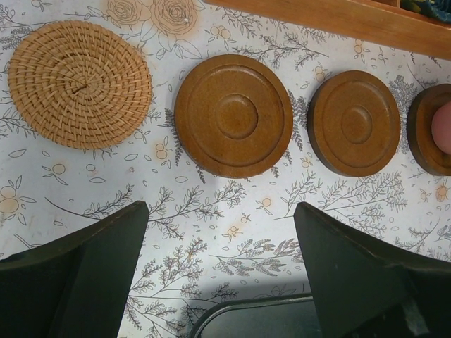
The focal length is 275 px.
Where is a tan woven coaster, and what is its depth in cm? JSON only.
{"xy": [80, 84], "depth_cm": 20.7}
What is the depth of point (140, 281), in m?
0.22
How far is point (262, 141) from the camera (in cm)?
24.8
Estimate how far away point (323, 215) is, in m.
0.12
